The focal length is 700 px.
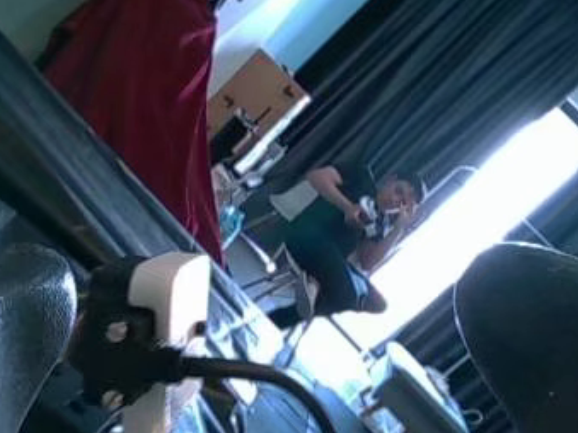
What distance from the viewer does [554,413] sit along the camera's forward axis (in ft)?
0.276

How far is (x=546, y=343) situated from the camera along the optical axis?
0.087m

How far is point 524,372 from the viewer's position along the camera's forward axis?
0.091 m

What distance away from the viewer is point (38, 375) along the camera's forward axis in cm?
9.6

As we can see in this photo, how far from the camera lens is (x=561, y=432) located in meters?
0.083
